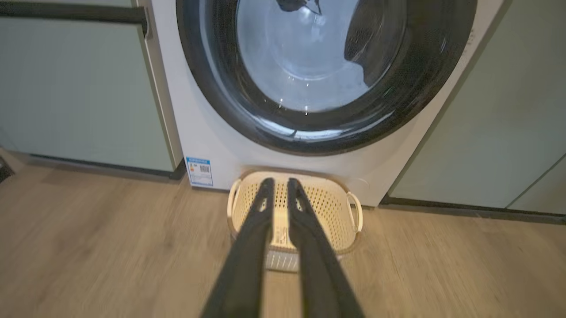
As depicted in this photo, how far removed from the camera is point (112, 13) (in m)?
0.385

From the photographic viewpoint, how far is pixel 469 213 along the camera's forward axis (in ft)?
2.475

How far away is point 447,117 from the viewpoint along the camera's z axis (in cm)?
47.5

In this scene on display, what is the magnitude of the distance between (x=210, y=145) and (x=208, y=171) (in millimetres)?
101

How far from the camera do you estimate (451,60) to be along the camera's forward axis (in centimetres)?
36.0

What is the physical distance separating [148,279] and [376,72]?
67.9cm

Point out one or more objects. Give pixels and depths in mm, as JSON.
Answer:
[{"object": "floor", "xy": [88, 265], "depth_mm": 512}]

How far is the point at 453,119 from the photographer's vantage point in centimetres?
47.9

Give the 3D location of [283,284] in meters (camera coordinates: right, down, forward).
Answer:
(0.003, 0.310, 0.510)

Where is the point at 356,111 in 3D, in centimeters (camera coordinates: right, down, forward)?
(15.9, -8.9, 45.9)

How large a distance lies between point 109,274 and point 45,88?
0.473m

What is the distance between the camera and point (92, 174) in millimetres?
733

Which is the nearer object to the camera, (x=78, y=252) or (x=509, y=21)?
(x=509, y=21)

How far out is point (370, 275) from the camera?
0.549 m

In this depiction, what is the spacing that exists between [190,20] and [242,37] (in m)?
0.093

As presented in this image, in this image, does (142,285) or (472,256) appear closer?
(142,285)

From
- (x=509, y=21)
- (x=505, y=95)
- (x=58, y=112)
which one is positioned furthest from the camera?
(x=58, y=112)

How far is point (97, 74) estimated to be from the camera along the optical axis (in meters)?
0.460
